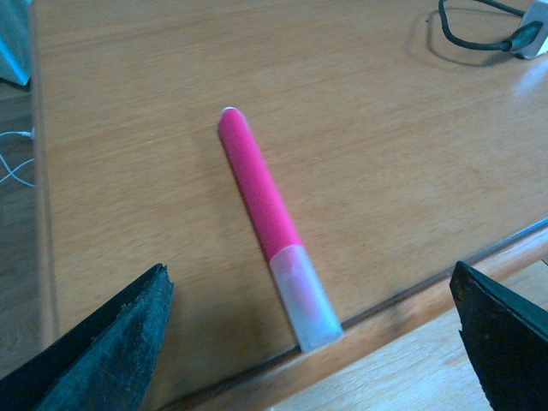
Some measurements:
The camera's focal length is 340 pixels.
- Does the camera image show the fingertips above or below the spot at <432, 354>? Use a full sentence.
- The fingertips appear above the spot at <432, 354> in the camera image.
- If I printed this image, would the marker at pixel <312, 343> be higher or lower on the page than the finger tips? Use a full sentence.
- The marker at pixel <312, 343> is lower in the image.
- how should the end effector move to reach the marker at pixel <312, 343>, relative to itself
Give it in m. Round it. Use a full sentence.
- From the current fingertip position, the marker at pixel <312, 343> is reached by moving 0.00 metres to the right, 0.03 metres down and 0.00 metres back.
